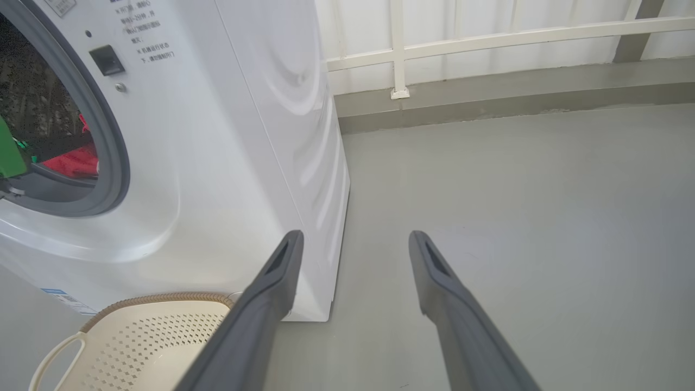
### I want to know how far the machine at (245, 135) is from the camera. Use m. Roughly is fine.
0.23

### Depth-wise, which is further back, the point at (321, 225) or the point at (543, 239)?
point at (543, 239)

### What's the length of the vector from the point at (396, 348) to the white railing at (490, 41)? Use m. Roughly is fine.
0.94

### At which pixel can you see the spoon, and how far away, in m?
not in this picture

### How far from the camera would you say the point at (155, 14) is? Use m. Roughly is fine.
0.17

